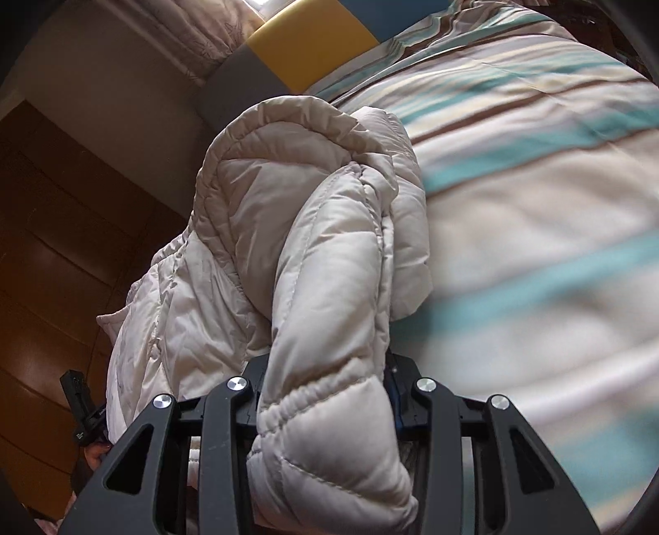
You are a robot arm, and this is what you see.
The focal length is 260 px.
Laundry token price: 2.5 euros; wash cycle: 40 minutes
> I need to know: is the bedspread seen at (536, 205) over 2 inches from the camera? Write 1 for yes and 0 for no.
1
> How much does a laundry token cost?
2.5 euros
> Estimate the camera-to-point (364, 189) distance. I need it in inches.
4.1
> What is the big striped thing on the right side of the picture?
It's a bed with a striped cover.
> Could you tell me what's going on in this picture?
A black gripper is holding up a puffy white quilted garment beside a bed with a striped cover.
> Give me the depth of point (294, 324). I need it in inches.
2.8
